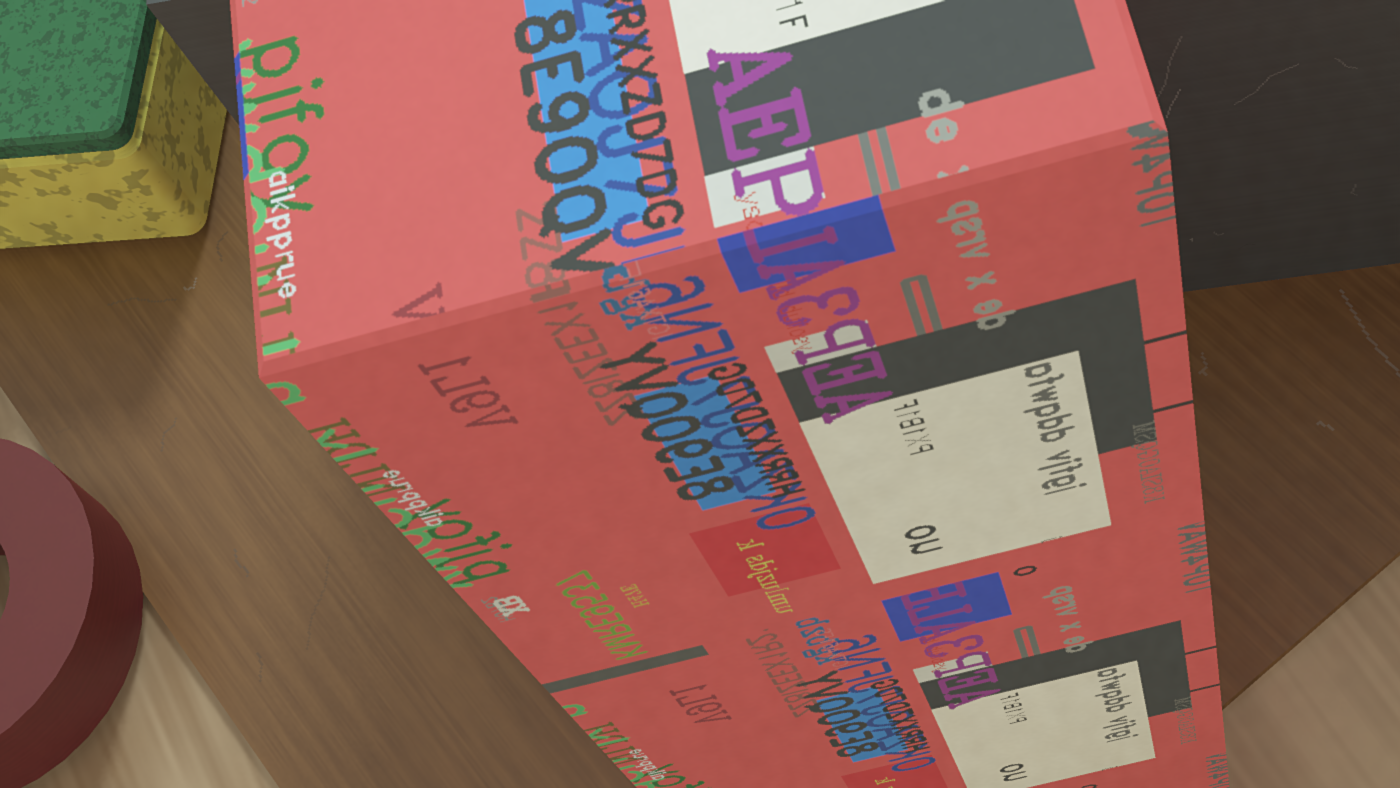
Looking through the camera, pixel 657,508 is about 19.9 cm away.
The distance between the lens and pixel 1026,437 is 19.9 cm.
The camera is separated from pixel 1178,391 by 19.6 cm.
